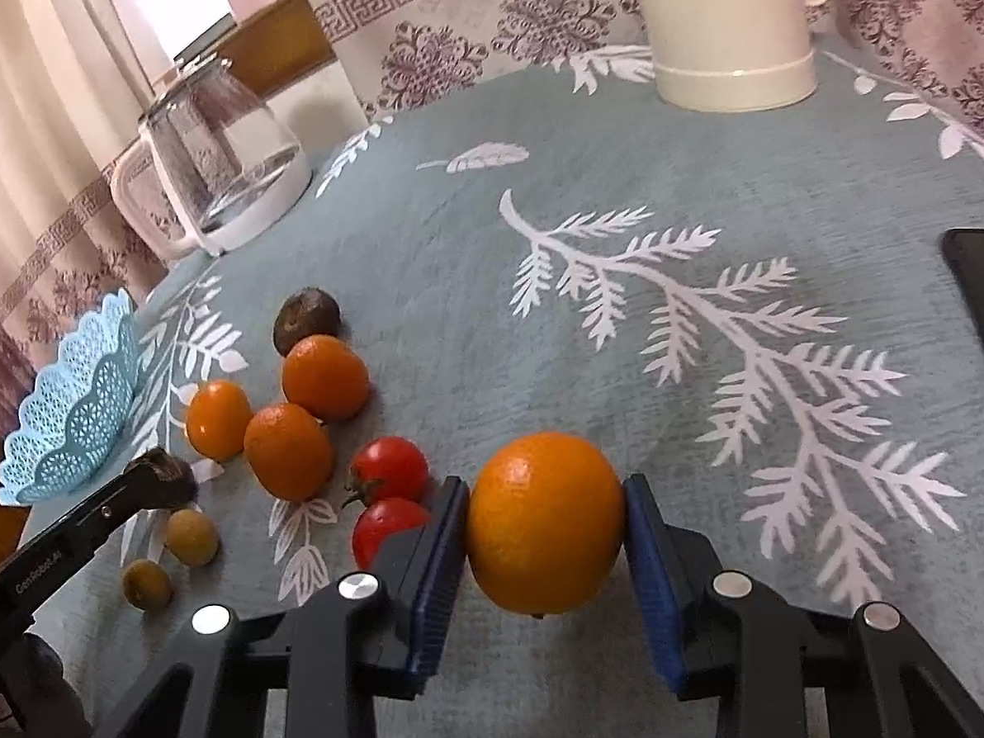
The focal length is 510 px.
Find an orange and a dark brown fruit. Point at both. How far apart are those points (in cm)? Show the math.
Orange: pixel (547, 499), depth ≈ 10.2 cm
Dark brown fruit: pixel (309, 312), depth ≈ 25.0 cm
Offset across the image ≈ 13.7 cm
Depth offset = 25.0 - 10.2 = 14.8 cm
Total distance = sqrt(offset across the image^2 + depth offset^2) = sqrt(13.7^2 + 14.8^2) = 20.2 cm
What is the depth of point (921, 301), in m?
0.153
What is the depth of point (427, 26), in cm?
49.0
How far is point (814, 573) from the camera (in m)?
0.112
